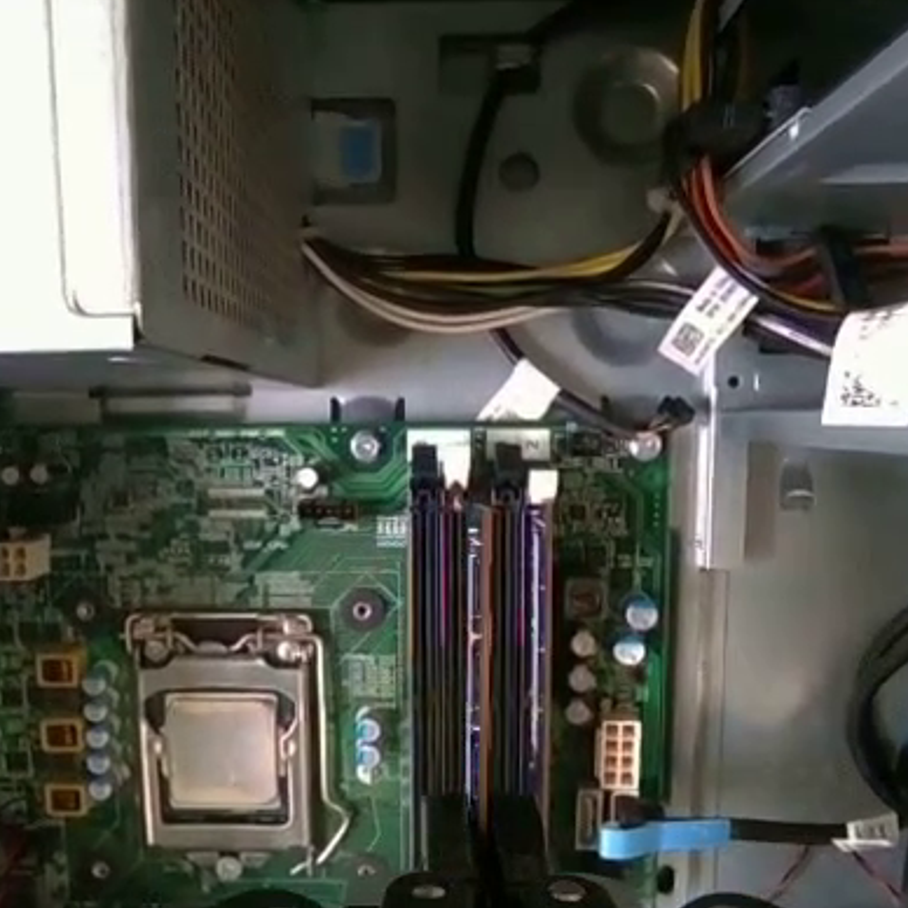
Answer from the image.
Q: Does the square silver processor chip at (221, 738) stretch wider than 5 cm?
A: no
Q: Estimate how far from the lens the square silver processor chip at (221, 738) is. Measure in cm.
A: 24.8 cm
